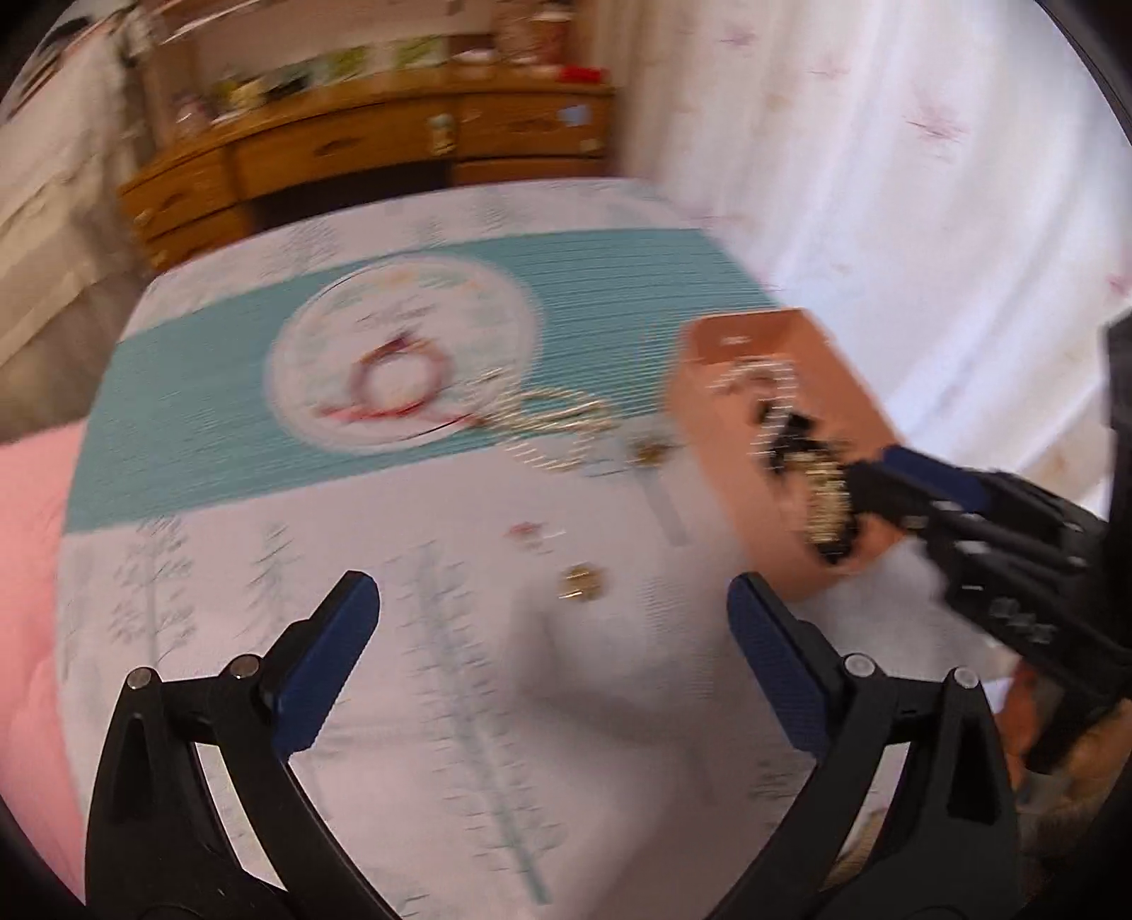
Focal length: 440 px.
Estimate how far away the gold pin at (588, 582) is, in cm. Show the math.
True span: about 2.0 cm
Edges: (561, 578), (604, 585)
Span in the image = sqrt((604 - 561)^2 + (585 - 578)^2) = 44 px
Depth = focal length * true span / span in the image = 440 * 2.0 / 44 = 20.0 cm
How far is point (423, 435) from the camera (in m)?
0.225
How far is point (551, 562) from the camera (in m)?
0.193
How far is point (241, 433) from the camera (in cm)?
21.4
